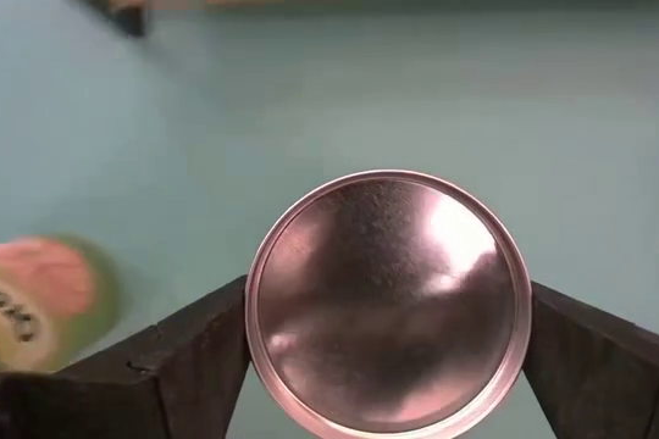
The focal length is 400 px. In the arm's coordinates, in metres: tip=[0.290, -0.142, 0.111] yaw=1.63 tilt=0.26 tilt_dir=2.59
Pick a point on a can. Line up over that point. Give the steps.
Can: at (387, 303)
Where the gripper would land: (382, 292)
Gap right in the image ~ -0.002 m
Gap up in the image ~ 0.001 m
Image right, in the arm's axes = (cos(yaw), sin(yaw)) = (cos(1.63), sin(1.63)) = (-0.059, 0.998)
Image up, in the arm's axes = (-sin(yaw), cos(yaw)) = (-0.998, -0.059)
Move = gap right * image right + gap up * image up = -0.002 * (-0.059, 0.998) + 0.001 * (-0.998, -0.059) = (-0.001, -0.002) m
Target = tip + move = (0.290, -0.142) + (-0.001, -0.002) = (0.289, -0.144) m
Length of the move = sqrt((-0.001)**2 + (-0.002)**2) = 0.002 m
Lined up to begin with (within 0.02 m)? 0.002 < 0.02, so yes
